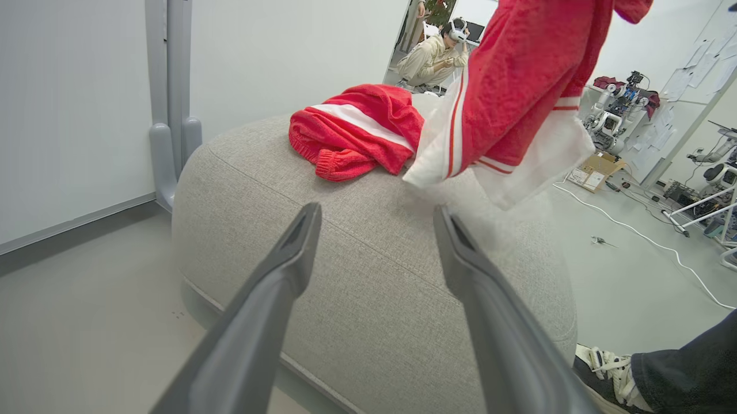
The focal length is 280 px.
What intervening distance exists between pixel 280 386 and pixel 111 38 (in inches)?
24.10

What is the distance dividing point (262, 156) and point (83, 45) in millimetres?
339

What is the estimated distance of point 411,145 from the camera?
36.8 centimetres

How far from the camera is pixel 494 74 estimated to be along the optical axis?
9.34 inches

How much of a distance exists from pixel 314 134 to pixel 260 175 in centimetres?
8.1

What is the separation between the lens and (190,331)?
0.464m

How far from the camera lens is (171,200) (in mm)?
597

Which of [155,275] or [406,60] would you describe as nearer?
[155,275]

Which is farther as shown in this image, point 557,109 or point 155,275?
point 155,275

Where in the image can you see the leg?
(691,374)

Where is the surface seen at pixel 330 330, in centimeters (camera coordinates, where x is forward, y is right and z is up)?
(31.1, -4.5, -14.9)

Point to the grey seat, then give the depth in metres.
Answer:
[374,299], 0.286 metres

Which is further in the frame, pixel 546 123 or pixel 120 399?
pixel 120 399

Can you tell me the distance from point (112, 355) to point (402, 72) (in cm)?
309.0

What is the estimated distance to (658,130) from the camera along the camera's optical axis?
2.588 meters

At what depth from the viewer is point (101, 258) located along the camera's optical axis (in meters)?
0.515

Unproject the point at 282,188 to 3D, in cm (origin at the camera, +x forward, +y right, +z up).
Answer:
(33.0, -10.2, 1.1)

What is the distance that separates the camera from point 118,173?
51.8 cm

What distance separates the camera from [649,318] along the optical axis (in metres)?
1.100
